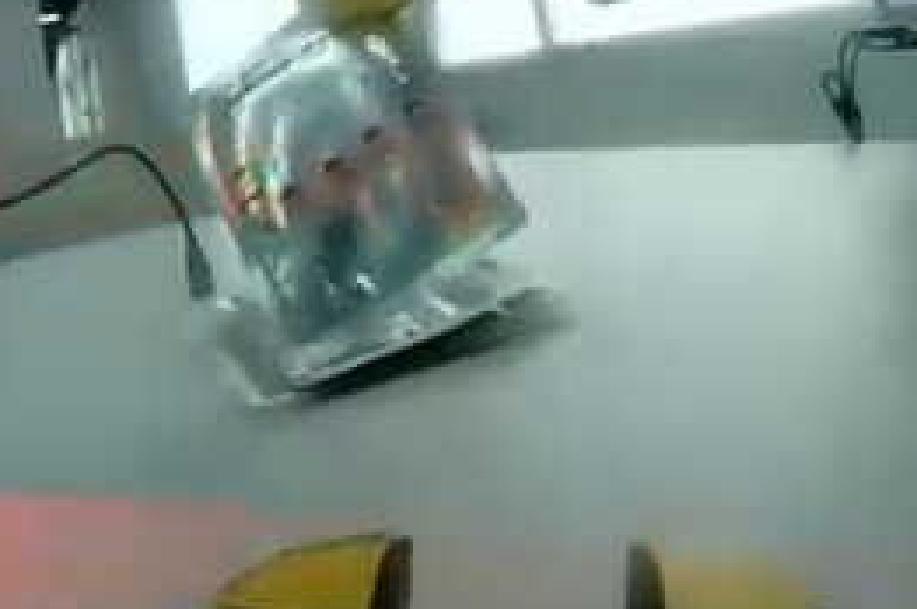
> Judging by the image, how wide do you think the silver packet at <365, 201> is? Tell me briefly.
About 0.127 metres across.
